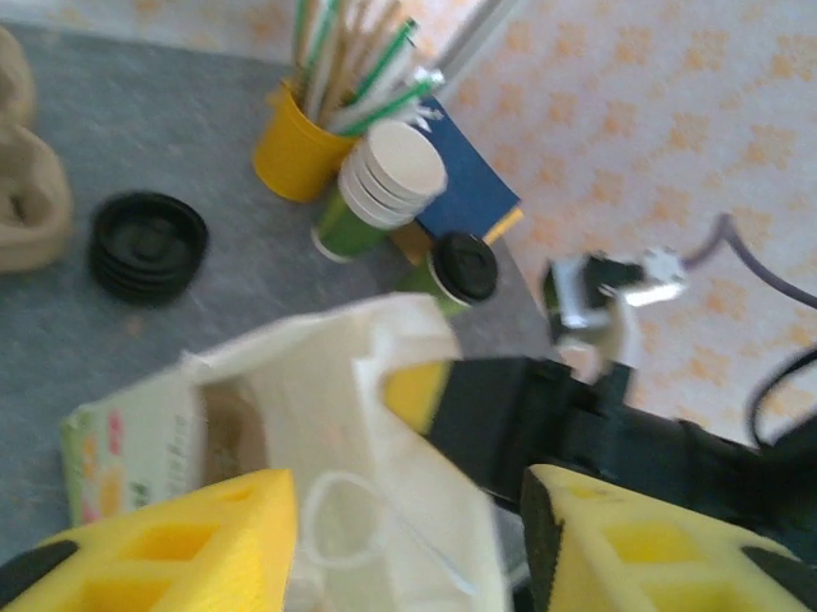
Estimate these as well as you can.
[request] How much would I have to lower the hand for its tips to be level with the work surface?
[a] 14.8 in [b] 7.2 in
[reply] a
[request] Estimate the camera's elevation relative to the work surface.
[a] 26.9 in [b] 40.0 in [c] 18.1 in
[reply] c
